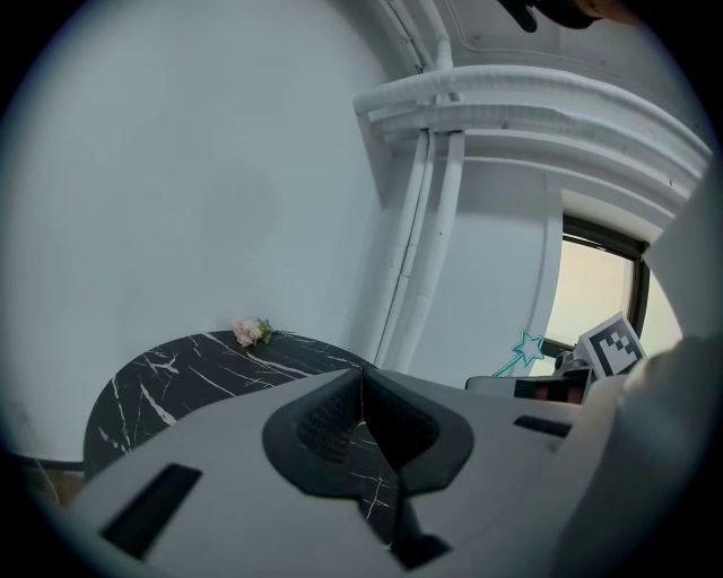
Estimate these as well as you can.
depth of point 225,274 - 535 mm
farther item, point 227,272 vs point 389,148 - point 389,148
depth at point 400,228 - 903 mm
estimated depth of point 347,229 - 1006 mm
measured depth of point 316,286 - 919 mm
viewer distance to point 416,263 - 867 mm
